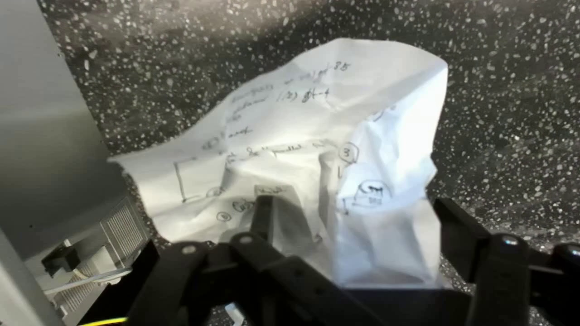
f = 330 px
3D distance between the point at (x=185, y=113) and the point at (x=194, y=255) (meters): 0.096
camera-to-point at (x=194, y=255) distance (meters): 0.104
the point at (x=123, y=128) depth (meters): 0.184
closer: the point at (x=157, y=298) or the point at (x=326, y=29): point at (x=157, y=298)
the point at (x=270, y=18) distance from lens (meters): 0.158
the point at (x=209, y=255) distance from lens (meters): 0.109
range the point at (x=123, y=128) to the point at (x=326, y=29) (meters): 0.121
